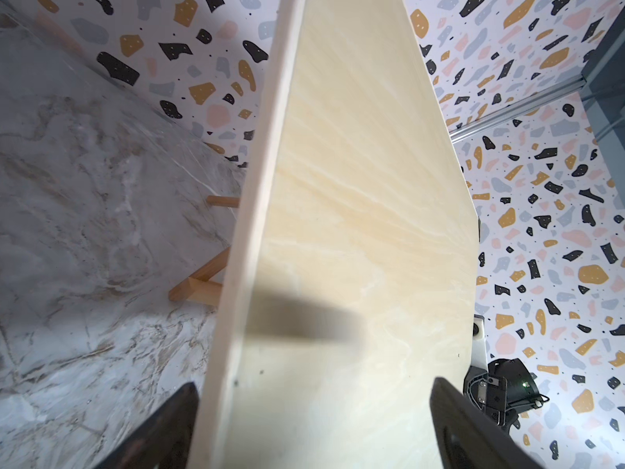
Query: How far should I advance the hand so its fingertips are level with the easel seen at (197, 290)? Reply in plain English.
Result: 9.5 inches from the fingertips.
Query: What's the sideways correction so the jaws line up with the easel seen at (197, 290)? Reply in plain English.
Result: For the easel seen at (197, 290): 6.6 inches to the left.
